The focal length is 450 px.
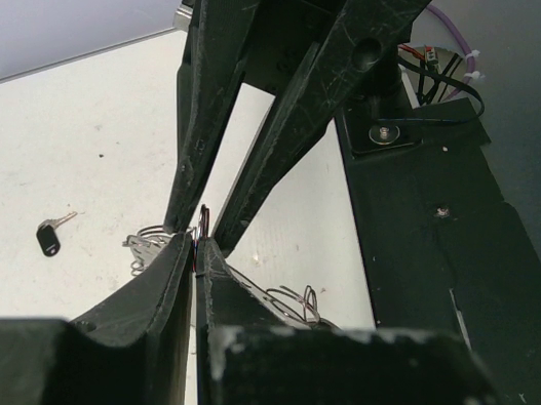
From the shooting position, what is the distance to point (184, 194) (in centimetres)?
14.5

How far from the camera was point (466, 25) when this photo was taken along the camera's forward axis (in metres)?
0.555

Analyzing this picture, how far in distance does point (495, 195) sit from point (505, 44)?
20.4 centimetres

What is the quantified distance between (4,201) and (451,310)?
0.550m

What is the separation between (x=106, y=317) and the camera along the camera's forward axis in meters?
0.077

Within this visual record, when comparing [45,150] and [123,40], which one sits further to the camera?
[123,40]

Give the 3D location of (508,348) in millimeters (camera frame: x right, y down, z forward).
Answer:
(173, 107, 353)

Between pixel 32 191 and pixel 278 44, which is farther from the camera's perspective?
pixel 32 191

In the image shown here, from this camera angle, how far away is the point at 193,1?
0.181m

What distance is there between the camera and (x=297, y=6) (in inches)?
5.66

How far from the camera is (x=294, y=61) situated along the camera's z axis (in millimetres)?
154

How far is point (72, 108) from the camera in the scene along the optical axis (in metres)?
0.648

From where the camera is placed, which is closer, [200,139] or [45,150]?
[200,139]

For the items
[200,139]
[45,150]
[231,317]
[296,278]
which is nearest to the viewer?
[231,317]

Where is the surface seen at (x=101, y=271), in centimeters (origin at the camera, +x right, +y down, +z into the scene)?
(-18.6, 7.6, 47.0)

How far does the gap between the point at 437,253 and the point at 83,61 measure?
0.624 m

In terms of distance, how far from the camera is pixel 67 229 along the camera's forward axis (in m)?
0.514

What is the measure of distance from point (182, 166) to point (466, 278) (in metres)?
0.317

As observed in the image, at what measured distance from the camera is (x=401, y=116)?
488mm

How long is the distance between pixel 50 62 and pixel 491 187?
76.8cm

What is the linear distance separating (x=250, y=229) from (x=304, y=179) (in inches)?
3.10

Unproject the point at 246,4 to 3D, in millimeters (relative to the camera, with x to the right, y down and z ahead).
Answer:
(-7, -57, 126)

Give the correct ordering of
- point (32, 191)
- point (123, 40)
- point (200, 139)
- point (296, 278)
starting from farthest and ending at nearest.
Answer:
1. point (123, 40)
2. point (32, 191)
3. point (296, 278)
4. point (200, 139)
